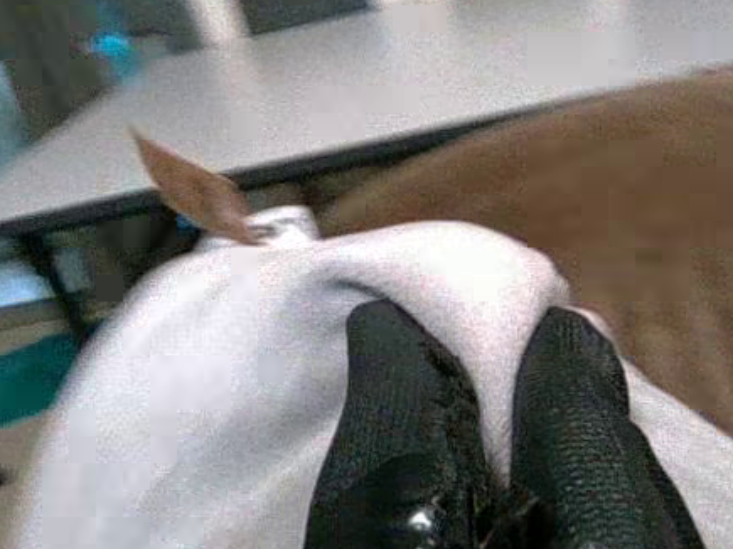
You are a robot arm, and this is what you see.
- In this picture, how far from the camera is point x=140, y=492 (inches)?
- 4.5 inches
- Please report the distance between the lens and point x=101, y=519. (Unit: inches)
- 4.6 inches
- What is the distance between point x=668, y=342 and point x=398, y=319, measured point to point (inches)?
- 12.5 inches
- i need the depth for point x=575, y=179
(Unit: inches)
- 15.5 inches
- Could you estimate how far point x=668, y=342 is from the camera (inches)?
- 14.2 inches
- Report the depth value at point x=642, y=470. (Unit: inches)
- 2.4 inches
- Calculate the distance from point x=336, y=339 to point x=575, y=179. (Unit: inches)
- 12.8 inches
